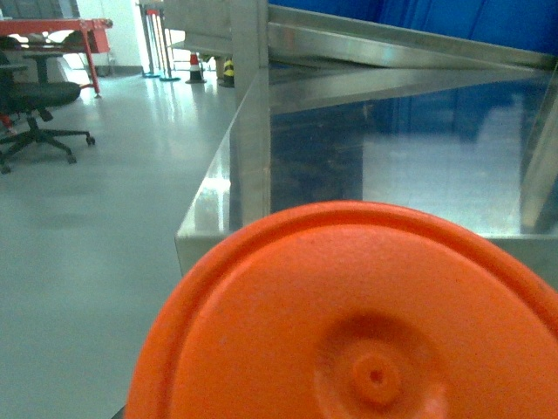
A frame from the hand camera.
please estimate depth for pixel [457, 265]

7.0 cm.

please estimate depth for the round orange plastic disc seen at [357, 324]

6.8 cm.

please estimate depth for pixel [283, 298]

7.0 cm.

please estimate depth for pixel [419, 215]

7.8 cm.

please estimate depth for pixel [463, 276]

6.9 cm.

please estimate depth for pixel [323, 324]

6.8 cm.

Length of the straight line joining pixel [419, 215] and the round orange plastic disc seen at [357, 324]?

2.8 cm.

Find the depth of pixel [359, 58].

66.6 cm.

